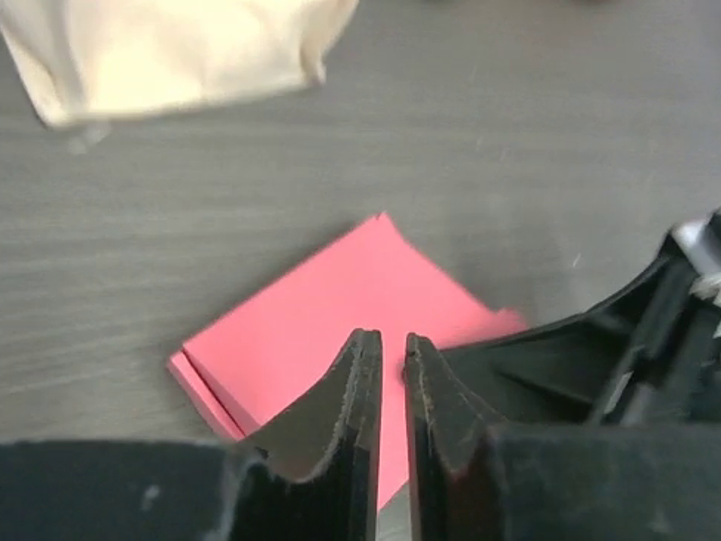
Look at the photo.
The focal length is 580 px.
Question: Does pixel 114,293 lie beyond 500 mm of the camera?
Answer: No

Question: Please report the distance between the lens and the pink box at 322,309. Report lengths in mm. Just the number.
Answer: 268

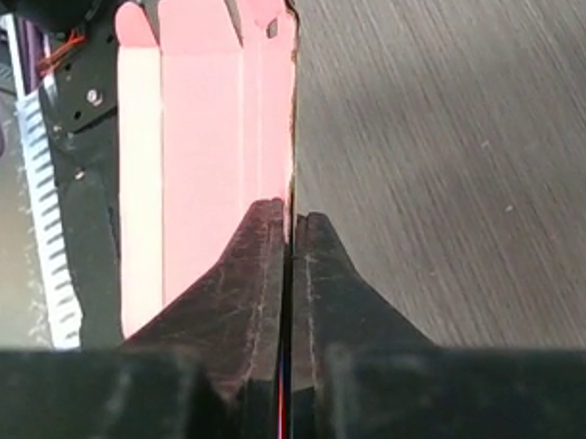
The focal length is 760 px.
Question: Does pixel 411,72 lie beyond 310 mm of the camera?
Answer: Yes

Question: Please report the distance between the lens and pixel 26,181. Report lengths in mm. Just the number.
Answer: 538

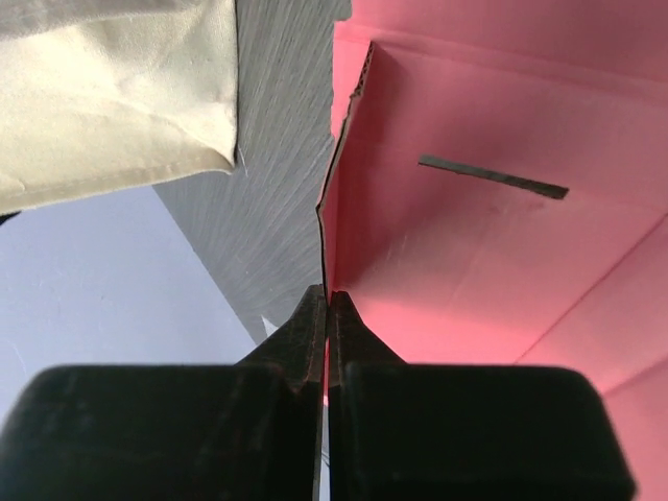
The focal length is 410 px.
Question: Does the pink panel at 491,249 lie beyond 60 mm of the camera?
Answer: Yes

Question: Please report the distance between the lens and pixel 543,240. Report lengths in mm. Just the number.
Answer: 125

